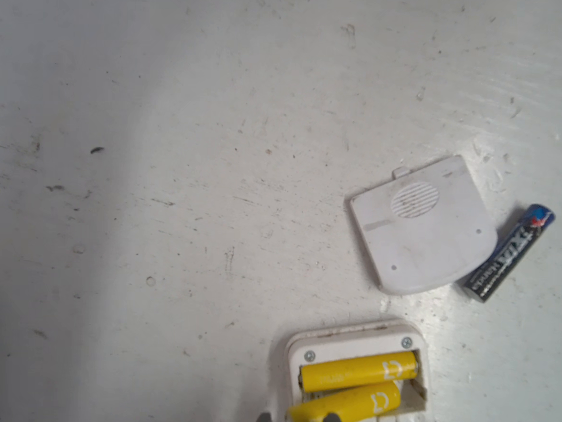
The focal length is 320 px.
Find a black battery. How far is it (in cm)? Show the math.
Location: (488, 276)
Edge pixels: (471, 295), (546, 207)
Span in the image = sqrt((546 - 471)^2 + (295 - 207)^2) = 116 px
True span: about 4.2 cm
Distance = focal length * true span / span in the image = 320 * 4.2 / 116 = 11.6 cm
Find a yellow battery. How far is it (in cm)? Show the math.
Location: (370, 370)
Edge pixels: (301, 379), (416, 363)
Span in the image = sqrt((416 - 301)^2 + (379 - 363)^2) = 116 px
True span: about 4.3 cm
Distance = focal length * true span / span in the image = 320 * 4.3 / 116 = 11.9 cm
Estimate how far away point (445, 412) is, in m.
0.13
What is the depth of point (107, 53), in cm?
12.3
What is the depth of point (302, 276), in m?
0.13
